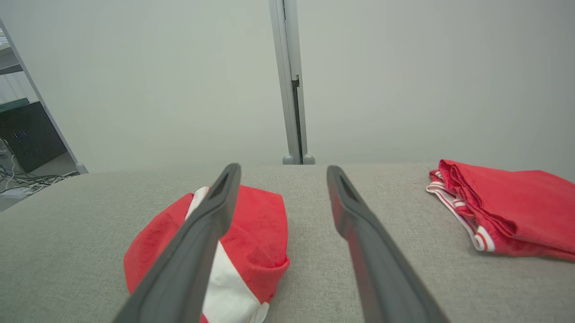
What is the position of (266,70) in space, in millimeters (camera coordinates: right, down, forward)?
(-59, -255, 634)

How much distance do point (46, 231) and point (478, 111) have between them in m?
0.982

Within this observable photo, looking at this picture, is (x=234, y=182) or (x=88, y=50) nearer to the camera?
(x=234, y=182)

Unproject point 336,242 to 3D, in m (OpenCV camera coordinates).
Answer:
(0.058, 0.098, 0.255)

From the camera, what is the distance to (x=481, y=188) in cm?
27.3

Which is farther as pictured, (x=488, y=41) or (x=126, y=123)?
(x=126, y=123)

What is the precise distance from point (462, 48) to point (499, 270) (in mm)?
542

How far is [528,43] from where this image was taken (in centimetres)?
48.9

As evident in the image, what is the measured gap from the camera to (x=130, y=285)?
0.705 ft

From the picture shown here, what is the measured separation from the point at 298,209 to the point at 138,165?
85.8 cm

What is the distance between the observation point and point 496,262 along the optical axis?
0.700 feet

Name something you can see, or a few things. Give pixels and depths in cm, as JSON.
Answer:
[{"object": "folded garment", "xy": [508, 207], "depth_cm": 24.5}]

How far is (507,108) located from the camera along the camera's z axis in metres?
0.563

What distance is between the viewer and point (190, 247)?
6.4 centimetres

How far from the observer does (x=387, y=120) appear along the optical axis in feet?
2.095

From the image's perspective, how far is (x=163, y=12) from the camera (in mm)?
605

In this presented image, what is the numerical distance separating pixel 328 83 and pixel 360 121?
15.0 centimetres

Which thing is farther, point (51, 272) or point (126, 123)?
point (126, 123)
